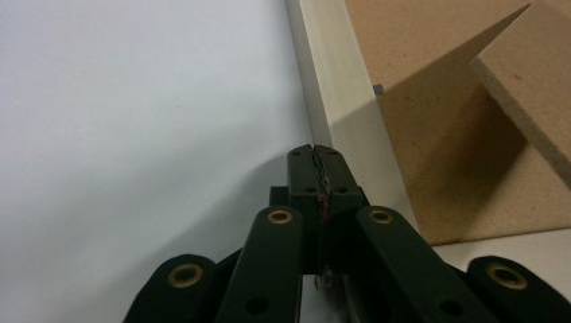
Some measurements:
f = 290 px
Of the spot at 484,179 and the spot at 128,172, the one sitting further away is the spot at 484,179.
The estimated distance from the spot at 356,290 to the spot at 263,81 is 10 cm.
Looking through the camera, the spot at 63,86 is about 12 cm away.
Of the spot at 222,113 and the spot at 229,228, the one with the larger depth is the spot at 222,113.
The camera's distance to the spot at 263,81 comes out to 14 cm.
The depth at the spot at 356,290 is 7 cm.
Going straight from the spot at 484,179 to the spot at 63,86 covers 19 cm.
